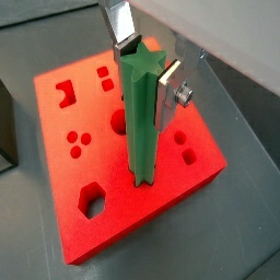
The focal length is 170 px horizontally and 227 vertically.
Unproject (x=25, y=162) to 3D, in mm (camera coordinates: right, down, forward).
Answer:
(-183, 28, 279)

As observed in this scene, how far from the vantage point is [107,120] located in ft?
0.849

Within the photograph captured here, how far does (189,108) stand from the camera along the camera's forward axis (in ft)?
0.910

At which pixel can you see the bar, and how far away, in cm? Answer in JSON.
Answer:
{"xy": [141, 120], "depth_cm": 14.4}

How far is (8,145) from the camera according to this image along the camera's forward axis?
25.8 centimetres

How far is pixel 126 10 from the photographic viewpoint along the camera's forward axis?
12.0 centimetres

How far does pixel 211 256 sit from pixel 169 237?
0.207 ft

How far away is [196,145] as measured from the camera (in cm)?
25.2

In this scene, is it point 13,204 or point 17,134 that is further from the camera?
point 17,134

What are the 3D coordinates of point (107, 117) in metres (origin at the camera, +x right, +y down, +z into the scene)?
(-0.044, -0.026, 0.261)

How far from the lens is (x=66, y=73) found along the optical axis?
29.0 cm

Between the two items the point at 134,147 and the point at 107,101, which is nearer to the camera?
the point at 134,147

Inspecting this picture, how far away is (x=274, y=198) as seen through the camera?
28.0cm

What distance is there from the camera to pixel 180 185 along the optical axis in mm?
228

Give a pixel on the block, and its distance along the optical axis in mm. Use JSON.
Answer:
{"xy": [66, 208], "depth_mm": 208}

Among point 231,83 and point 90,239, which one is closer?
point 90,239

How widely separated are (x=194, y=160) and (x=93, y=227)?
0.154 meters

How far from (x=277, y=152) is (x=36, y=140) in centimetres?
42.2

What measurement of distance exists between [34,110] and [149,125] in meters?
0.267
